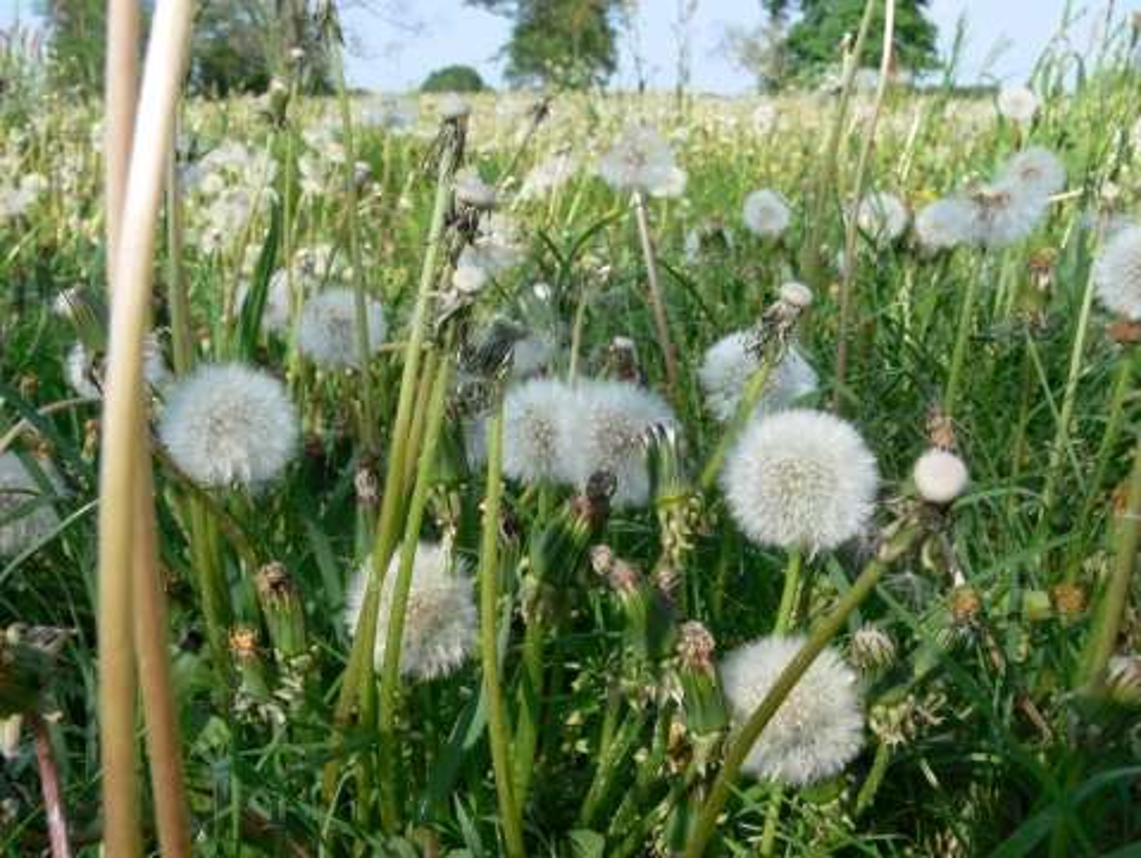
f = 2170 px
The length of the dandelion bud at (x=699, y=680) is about 3.0 cm.
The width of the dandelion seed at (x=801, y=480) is 4.4 cm.
